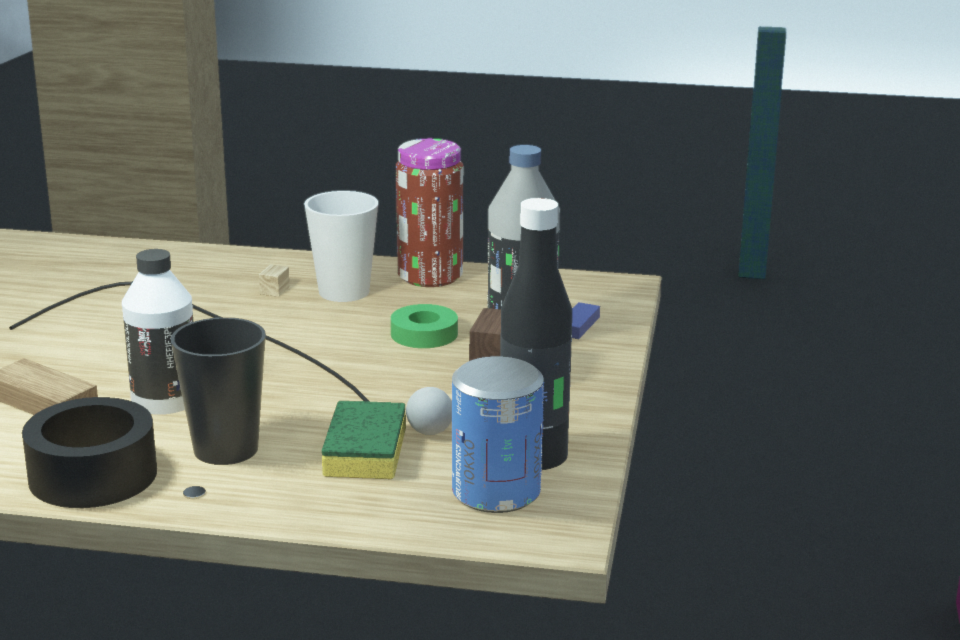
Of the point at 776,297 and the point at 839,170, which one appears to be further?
the point at 839,170

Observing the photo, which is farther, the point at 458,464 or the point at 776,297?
the point at 776,297

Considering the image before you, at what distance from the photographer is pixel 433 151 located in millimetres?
1668

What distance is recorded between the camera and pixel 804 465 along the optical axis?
3208mm

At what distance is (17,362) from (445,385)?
15.88 inches

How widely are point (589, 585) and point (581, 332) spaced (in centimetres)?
43.1

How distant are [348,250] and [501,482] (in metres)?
0.460

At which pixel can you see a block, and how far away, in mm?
(583, 318), 1605 mm

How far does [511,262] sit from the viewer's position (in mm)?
1525

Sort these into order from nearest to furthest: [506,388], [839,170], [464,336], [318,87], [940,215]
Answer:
[506,388] → [464,336] → [940,215] → [839,170] → [318,87]

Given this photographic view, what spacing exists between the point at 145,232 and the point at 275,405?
103.49 inches

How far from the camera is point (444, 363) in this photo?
153.8 cm

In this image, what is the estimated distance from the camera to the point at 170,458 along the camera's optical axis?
1359 mm

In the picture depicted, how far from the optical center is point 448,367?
1529 millimetres

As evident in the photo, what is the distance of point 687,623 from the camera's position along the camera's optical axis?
269.8cm

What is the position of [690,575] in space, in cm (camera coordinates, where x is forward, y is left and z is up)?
(283.4, -38.0, -46.2)

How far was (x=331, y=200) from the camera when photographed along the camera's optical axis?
1691 millimetres

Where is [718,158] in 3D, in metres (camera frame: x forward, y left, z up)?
(5.054, -0.768, 0.520)
